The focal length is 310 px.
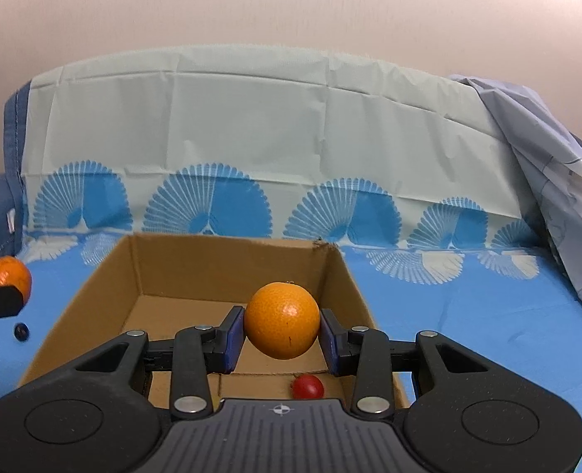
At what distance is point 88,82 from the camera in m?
0.530

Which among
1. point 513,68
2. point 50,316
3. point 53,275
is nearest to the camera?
point 50,316

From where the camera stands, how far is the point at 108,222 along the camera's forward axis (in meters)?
0.606

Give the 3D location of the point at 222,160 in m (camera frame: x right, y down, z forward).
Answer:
(-0.141, -0.157, 0.618)

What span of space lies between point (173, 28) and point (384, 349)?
0.868m

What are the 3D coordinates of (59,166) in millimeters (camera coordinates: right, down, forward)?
(-522, -161, 547)

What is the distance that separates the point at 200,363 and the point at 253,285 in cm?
36.3

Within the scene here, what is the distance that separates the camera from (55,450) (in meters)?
0.033

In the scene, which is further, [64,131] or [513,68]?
[513,68]

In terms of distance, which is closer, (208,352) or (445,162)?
(208,352)

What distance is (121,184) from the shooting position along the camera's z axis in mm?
591

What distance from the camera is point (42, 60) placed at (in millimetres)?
589

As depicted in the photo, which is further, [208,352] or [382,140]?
[382,140]

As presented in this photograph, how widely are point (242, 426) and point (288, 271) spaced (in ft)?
1.234

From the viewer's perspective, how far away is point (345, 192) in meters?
0.668

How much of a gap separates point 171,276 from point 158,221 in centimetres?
24.6

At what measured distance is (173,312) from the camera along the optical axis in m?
0.405

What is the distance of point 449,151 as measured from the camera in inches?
26.98

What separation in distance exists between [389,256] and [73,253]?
699 mm

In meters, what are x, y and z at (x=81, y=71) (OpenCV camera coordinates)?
(-0.479, -0.387, 0.524)

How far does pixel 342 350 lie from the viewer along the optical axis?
0.318 feet

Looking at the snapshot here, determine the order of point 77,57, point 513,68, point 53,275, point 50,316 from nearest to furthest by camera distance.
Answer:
point 50,316
point 53,275
point 77,57
point 513,68

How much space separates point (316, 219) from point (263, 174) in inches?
5.95
